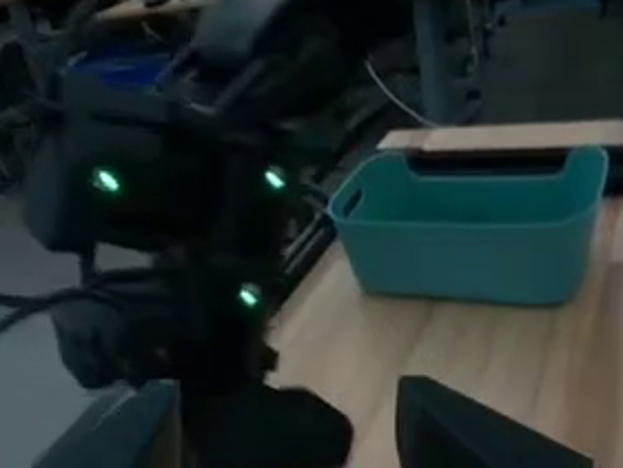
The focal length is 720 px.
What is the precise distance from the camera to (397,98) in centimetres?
326.7

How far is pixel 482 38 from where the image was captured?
352.9 cm

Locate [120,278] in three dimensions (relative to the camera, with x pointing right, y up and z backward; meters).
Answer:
(-0.086, -0.020, -0.313)

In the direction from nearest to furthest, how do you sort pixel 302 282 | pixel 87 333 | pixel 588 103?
pixel 87 333, pixel 302 282, pixel 588 103

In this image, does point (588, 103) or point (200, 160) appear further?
point (588, 103)

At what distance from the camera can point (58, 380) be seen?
2046 millimetres

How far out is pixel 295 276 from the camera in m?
0.667

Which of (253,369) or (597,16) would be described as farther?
(597,16)

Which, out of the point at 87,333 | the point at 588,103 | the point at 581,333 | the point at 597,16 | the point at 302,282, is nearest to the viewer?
the point at 87,333

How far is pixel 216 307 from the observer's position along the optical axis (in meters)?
0.323

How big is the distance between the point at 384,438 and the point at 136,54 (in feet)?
10.318

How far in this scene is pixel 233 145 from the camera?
0.318m

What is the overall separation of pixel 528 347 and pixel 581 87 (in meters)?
2.992

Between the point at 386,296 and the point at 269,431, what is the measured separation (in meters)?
0.333

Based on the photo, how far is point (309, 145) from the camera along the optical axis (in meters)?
0.344

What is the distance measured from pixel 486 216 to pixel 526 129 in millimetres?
234

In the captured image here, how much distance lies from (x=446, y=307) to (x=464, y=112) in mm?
2771

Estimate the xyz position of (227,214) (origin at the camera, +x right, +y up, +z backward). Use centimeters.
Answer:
(-3.9, 0.9, -32.4)

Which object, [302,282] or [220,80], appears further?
[302,282]

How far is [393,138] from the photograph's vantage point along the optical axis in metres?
0.930

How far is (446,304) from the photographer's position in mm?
596

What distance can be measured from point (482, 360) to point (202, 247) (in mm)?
277

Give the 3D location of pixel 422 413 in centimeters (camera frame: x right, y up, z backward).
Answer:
(1.4, -2.3, -9.4)
